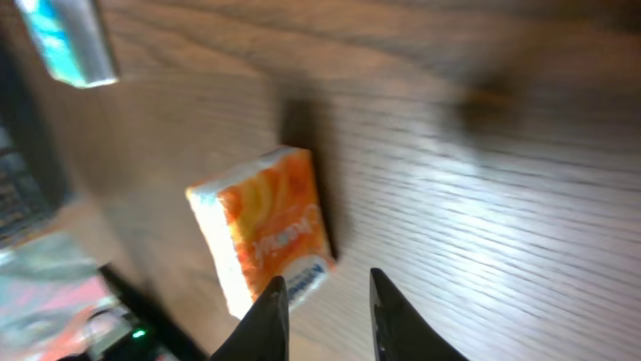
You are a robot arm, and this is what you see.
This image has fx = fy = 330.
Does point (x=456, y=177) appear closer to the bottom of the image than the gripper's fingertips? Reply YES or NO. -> NO.
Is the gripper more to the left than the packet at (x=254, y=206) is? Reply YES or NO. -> NO.
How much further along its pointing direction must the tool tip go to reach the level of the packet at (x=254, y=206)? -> Still 0.043 metres.
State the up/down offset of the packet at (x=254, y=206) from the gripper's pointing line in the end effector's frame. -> Around 0.007 metres up, I think.
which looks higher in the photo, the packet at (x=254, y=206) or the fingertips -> The packet at (x=254, y=206) is higher in the photo.
